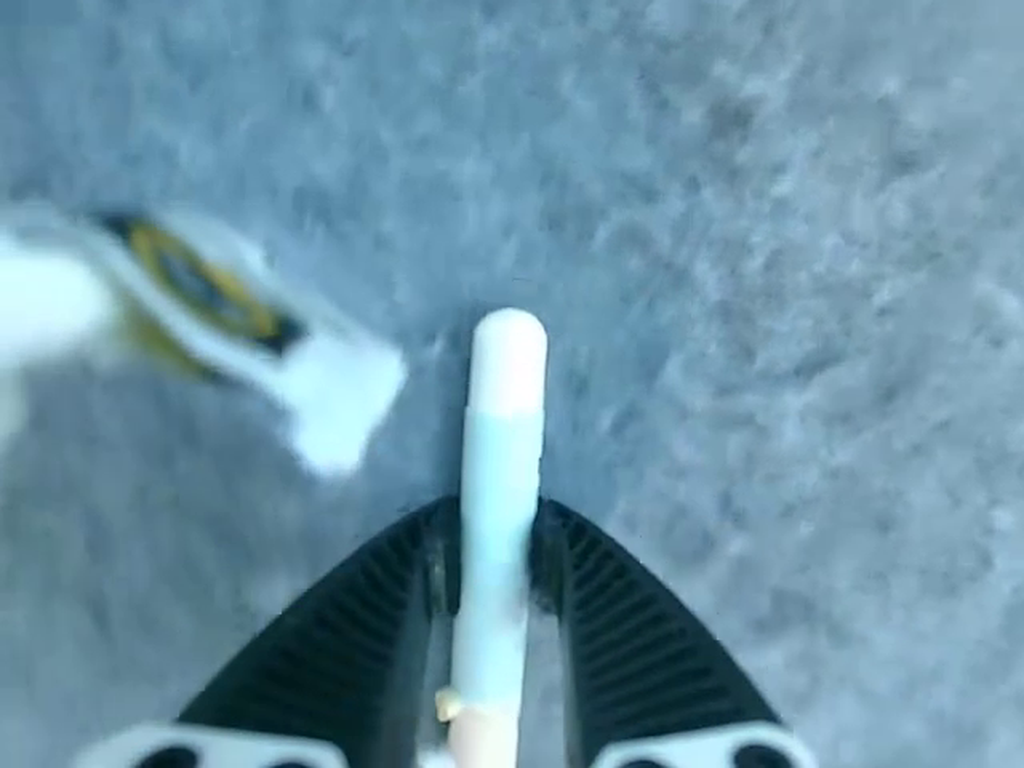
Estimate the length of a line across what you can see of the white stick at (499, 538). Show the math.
Actual size ≈ 1.0 cm
Endpoints: (461, 535), (528, 541)
Size in pixels = √((528 − 461)² + (541 − 535)²) = 67 px
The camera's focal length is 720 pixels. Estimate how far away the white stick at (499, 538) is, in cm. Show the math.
Depth = focal length × actual size / size in pixels = 720 × 1.0 / 67 = 10.7 cm
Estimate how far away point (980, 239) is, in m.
0.10
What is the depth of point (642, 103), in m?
0.10
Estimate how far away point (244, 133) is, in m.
0.10
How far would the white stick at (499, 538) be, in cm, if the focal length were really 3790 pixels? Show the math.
Depth = focal length × actual size / size in pixels = 3790 × 1.0 / 67 = 56.6 cm
